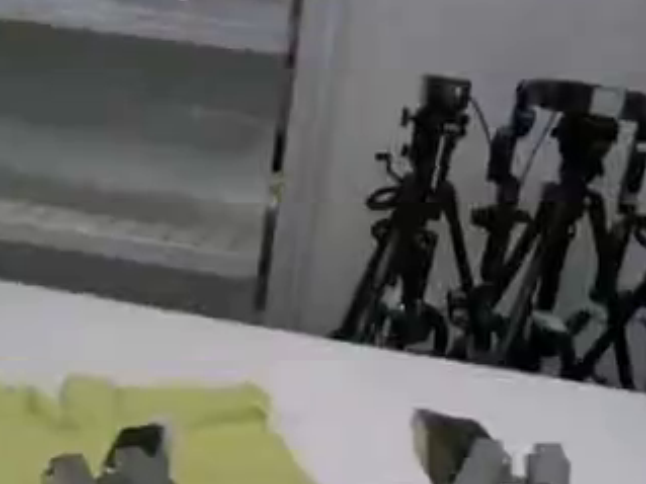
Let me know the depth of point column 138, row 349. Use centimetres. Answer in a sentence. Looking through the camera, point column 138, row 349 is about 58.9 cm away.
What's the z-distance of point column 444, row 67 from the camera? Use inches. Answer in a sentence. The z-distance from the camera to point column 444, row 67 is 59.8 in.
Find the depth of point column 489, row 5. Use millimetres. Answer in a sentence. Relative to the camera, point column 489, row 5 sits at a depth of 1489 mm.
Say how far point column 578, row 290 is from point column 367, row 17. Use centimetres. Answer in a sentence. Point column 578, row 290 and point column 367, row 17 sit about 73.9 cm from each other.
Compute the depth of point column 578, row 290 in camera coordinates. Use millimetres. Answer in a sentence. From where the picture was taken, point column 578, row 290 is about 1396 mm away.
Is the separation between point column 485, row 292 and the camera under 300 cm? Yes.
